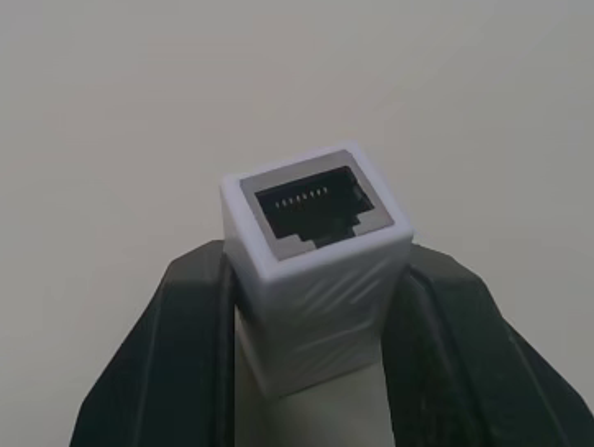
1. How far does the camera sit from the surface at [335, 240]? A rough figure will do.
Approx. 8 centimeters
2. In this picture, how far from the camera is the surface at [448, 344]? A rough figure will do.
Approx. 7 centimeters
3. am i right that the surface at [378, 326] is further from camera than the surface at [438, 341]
Yes
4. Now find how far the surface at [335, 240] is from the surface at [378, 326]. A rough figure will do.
Approx. 2 centimeters
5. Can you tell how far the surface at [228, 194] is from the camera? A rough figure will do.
Approx. 8 centimeters
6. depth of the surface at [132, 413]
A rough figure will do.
Approx. 6 centimeters
